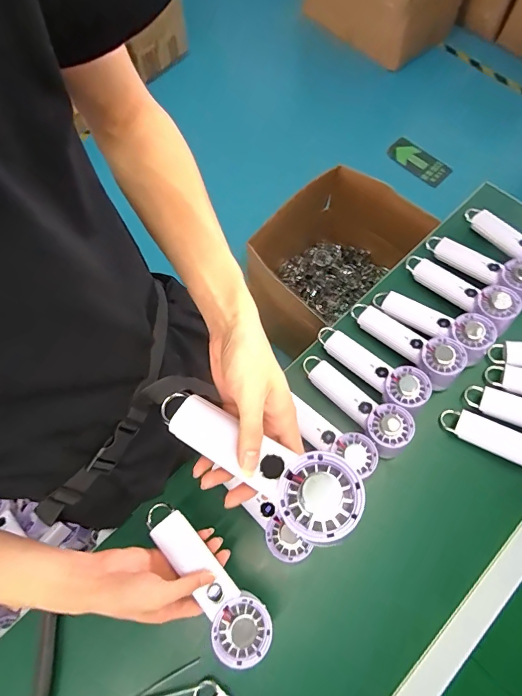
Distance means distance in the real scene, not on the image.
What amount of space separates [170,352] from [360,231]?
3.753 ft

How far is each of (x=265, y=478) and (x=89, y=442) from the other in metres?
0.171

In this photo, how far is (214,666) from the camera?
500 millimetres

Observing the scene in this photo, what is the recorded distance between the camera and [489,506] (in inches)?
24.04

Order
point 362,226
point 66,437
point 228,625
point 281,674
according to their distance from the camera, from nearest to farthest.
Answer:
point 66,437 < point 228,625 < point 281,674 < point 362,226

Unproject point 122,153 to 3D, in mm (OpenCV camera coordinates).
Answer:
(-128, -180, 379)

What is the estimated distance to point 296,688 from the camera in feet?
1.664

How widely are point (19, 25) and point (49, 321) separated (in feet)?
0.489

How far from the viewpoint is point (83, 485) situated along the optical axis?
15.65 inches

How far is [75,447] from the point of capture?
356 millimetres

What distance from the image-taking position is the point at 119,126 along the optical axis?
0.366 meters

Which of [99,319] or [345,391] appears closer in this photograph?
[99,319]

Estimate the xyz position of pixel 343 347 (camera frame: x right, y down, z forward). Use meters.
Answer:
(0.135, 0.000, 0.649)

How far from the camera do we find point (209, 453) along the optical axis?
13.49 inches

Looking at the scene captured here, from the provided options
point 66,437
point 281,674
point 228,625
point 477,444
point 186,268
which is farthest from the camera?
point 477,444

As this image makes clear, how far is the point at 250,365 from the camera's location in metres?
0.323

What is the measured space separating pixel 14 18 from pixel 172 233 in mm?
193

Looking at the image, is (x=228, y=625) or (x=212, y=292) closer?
(x=212, y=292)

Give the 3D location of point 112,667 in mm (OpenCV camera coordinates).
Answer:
(-203, 436, 529)

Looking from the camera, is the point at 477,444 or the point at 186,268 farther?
the point at 477,444

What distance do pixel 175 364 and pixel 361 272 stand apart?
118.0 cm

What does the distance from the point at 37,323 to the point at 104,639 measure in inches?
21.13

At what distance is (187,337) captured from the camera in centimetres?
47.0
